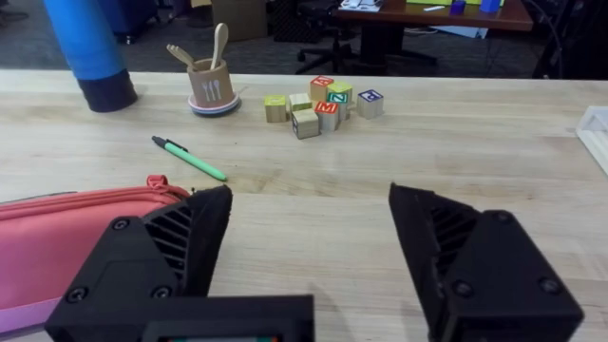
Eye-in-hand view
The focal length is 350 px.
- the surface at (267, 78) distance from lens (cm): 63.6
- lens-to-surface at (18, 247) distance (cm): 25.9
- depth reading for the surface at (520, 72) (cm): 249.8
- point-to-point distance the surface at (99, 199)–the surface at (26, 33) (cm): 427.0
